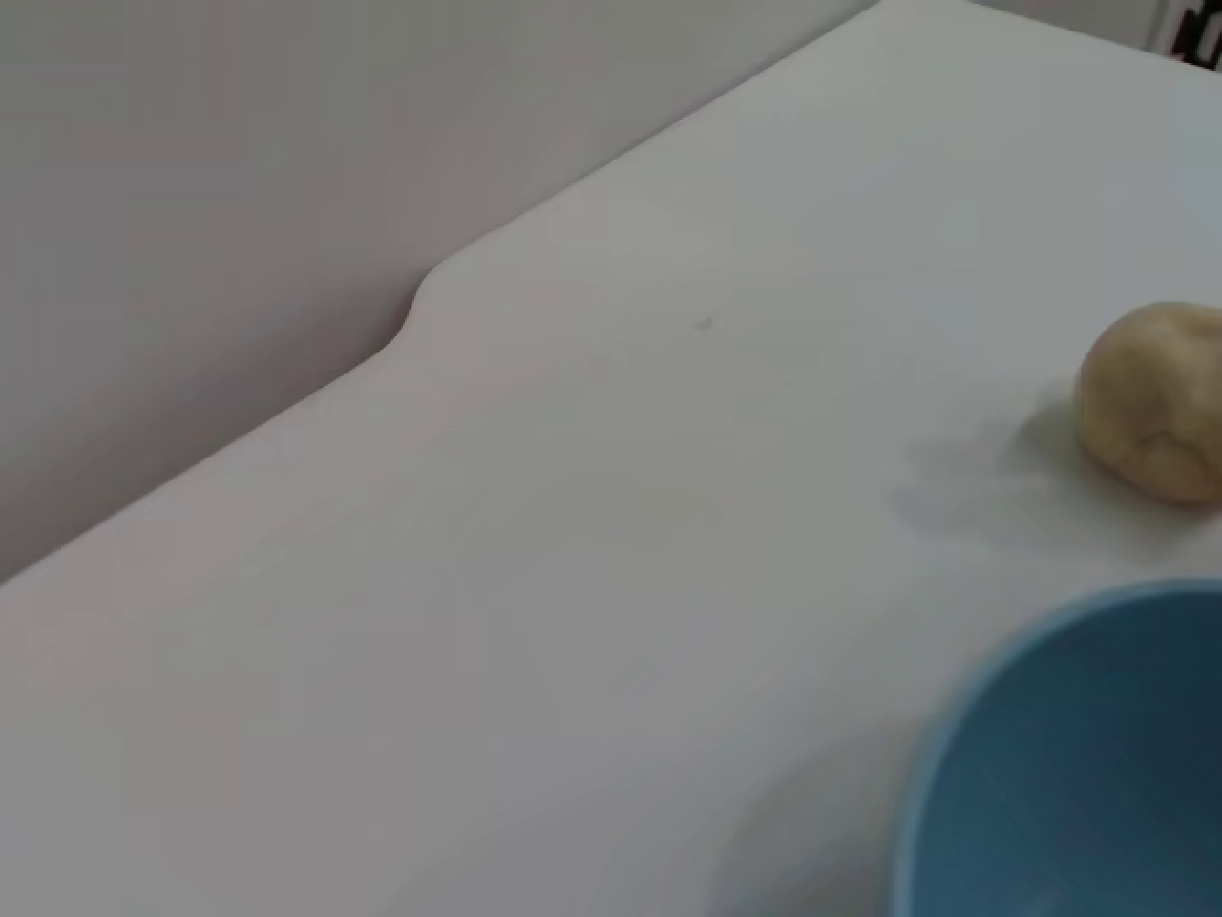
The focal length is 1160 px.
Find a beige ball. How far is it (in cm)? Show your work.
Position in the image: (1156, 402)
Edges: (1147, 306), (1147, 495)
Apparent size = 495 − 306 = 189 px
Real size ≈ 5.6 cm
Depth = focal length × real size ÷ apparent size = 1160 × 5.6 ÷ 189 = 34.4 cm
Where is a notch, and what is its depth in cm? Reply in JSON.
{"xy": [411, 316], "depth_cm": 42.3}
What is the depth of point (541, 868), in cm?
26.5
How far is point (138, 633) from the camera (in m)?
0.316
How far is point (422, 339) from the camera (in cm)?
41.2
